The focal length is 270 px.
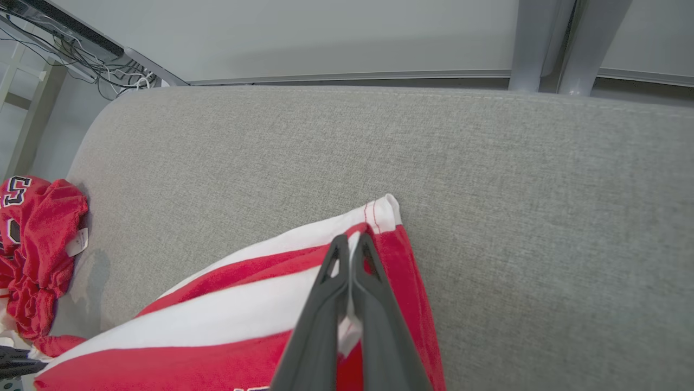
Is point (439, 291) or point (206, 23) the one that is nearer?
point (439, 291)

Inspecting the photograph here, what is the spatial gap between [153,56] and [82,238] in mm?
636

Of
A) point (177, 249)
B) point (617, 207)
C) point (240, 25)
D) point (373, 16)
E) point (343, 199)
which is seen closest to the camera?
point (617, 207)

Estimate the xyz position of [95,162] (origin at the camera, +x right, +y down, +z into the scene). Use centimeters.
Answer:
(-35.7, -4.5, 37.0)

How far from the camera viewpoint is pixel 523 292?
0.434 ft

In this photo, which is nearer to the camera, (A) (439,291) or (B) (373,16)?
(A) (439,291)

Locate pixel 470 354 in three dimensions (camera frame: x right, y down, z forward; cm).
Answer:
(6.5, 8.3, 13.6)

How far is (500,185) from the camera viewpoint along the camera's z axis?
0.490 feet

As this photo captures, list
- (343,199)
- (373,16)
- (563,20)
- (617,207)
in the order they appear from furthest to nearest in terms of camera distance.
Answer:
(373,16) > (563,20) > (343,199) > (617,207)

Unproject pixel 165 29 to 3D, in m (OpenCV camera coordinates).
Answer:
(-0.405, -0.368, 0.585)

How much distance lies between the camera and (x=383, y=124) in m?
0.19

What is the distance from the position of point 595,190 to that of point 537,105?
5.5 cm

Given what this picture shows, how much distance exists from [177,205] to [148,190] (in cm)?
5.8

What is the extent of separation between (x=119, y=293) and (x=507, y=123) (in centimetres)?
35.9

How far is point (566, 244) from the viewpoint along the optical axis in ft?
0.42

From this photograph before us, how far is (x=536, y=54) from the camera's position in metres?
0.35

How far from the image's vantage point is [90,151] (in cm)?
39.2

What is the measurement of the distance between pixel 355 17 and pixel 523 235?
38.5 centimetres

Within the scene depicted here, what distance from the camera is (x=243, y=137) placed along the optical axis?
250 mm

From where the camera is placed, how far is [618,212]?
124mm

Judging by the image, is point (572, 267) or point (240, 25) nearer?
point (572, 267)

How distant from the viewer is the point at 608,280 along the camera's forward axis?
119 mm

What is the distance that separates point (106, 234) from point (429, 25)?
0.48 meters
